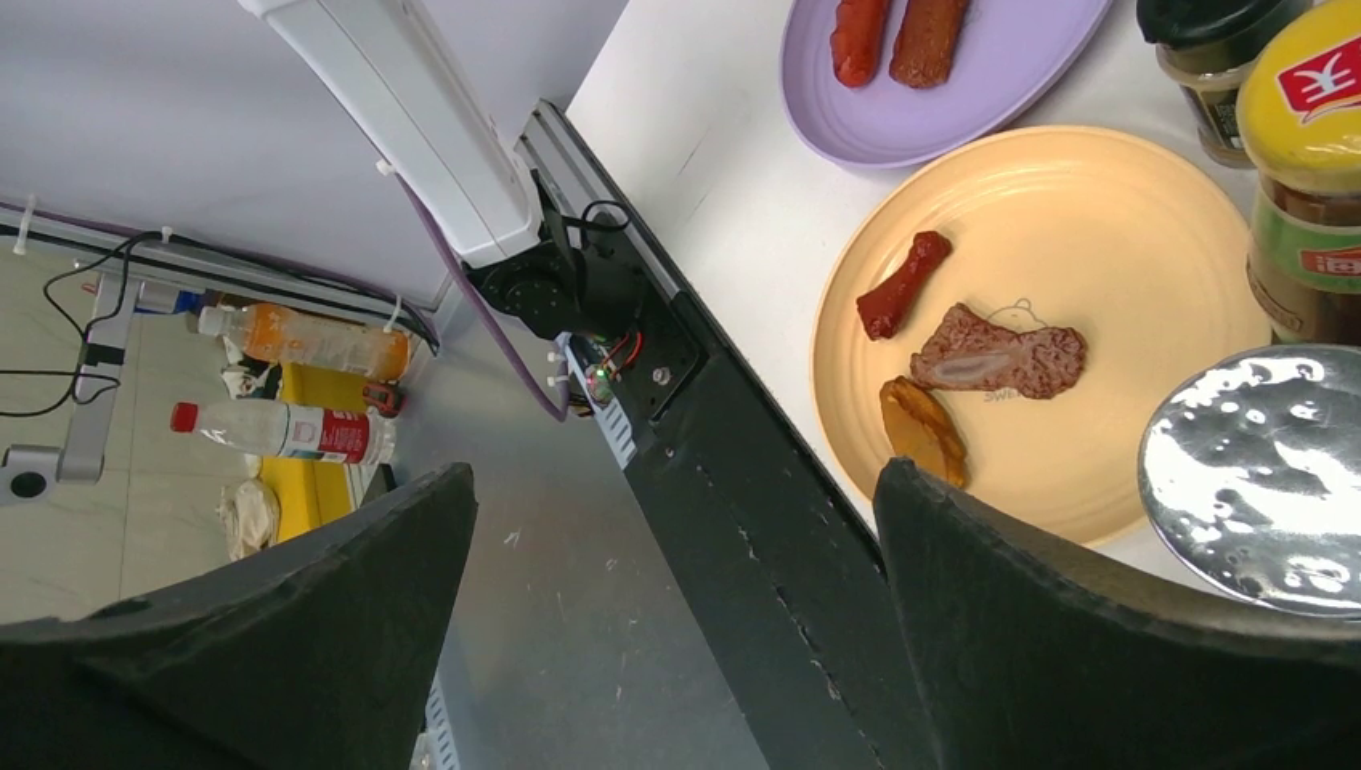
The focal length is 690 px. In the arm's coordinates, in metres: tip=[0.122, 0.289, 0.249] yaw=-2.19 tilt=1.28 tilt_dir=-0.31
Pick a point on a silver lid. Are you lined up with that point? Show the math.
Silver lid: pixel (1249, 453)
Going straight down, the gripper lands at: (1060, 524)
Error right in the image ≈ 0.087 m
Error up in the image ≈ 0.003 m
Image right, in the arm's axes = (cos(yaw), sin(yaw)) = (cos(-2.19), sin(-2.19)) = (-0.580, -0.814)
Image up, in the arm's axes = (-sin(yaw), cos(yaw)) = (0.814, -0.580)
Move = error right * image right + error up * image up = 0.087 * (-0.580, -0.814) + 0.003 * (0.814, -0.580) = (-0.048, -0.073) m
Goal = tip + move = (0.122, 0.289) + (-0.048, -0.073) = (0.074, 0.216) m
Length of the move = sqrt((-0.048)^2 + (-0.073)^2) = 0.087 m
Lined up (within 0.02 m)? 0.087 >= 0.02, so no
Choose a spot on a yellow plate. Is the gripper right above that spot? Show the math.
Yellow plate: pixel (1098, 233)
Going straight down, the gripper lands at: (1060, 524)
Error right in the image ≈ 0.036 m
Error up in the image ≈ 0.127 m
Image right, in the arm's axes = (cos(yaw), sin(yaw)) = (cos(-2.19), sin(-2.19)) = (-0.580, -0.814)
Image up, in the arm's axes = (-sin(yaw), cos(yaw)) = (0.814, -0.580)
Move = error right * image right + error up * image up = 0.036 * (-0.580, -0.814) + 0.127 * (0.814, -0.580) = (0.082, -0.103) m
Goal = tip + move = (0.122, 0.289) + (0.082, -0.103) = (0.204, 0.186) m
Length of the move = sqrt(0.082^2 + (-0.103)^2) = 0.132 m
Lined up (within 0.02 m)? 0.132 >= 0.02, so no
